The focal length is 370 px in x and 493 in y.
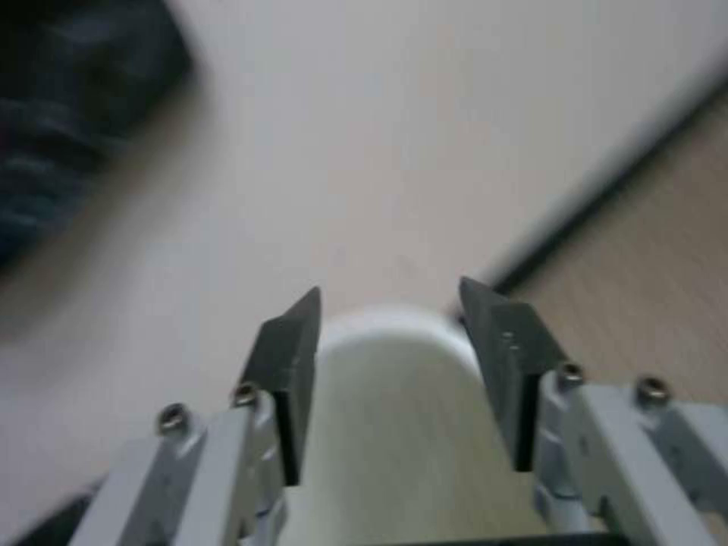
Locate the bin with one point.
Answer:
(393, 425)

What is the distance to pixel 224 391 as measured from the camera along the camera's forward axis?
49.0 centimetres
